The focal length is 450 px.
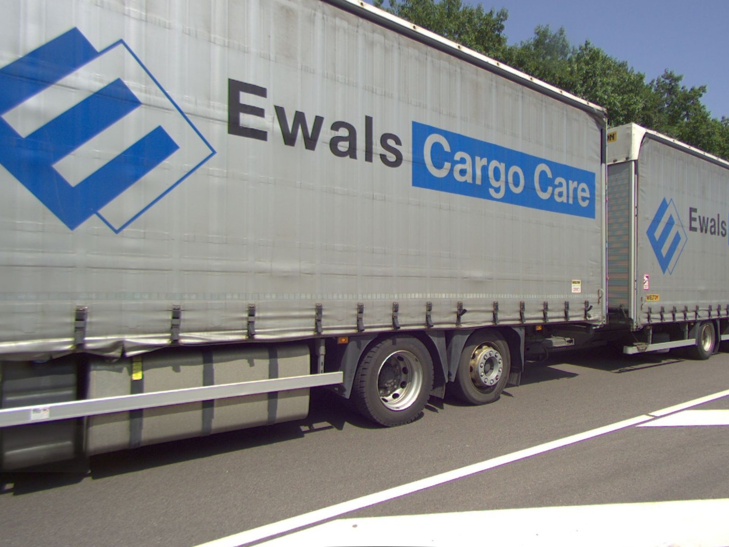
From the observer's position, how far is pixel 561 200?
6151 millimetres

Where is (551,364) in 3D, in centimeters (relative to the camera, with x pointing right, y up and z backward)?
(321, -151, -755)

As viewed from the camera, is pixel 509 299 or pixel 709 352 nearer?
pixel 509 299

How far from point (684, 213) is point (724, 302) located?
8.87ft

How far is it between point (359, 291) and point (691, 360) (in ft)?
23.5

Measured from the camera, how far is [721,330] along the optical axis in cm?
938

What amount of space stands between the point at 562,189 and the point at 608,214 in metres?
1.26

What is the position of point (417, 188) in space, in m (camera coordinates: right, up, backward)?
(0.55, 0.85, -4.66)

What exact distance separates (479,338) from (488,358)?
13.0 inches

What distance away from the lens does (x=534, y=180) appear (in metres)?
5.81

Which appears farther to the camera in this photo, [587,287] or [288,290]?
[587,287]

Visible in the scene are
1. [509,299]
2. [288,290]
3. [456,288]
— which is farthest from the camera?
[509,299]

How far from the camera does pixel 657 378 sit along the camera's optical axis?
6502 millimetres

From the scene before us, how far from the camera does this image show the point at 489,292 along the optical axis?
5.26 m

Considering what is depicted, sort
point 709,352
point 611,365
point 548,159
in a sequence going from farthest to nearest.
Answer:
1. point 709,352
2. point 611,365
3. point 548,159

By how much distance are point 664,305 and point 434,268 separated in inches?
216

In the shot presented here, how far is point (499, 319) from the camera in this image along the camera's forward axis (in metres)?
5.35

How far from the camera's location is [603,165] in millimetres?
6643

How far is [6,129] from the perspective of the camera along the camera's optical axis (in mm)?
2903

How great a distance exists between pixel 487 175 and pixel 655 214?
425 centimetres

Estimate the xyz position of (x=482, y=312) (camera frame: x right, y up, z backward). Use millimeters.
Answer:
(1397, -446, -5230)

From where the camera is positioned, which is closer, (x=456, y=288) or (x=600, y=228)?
(x=456, y=288)

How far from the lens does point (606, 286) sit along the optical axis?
22.2 feet
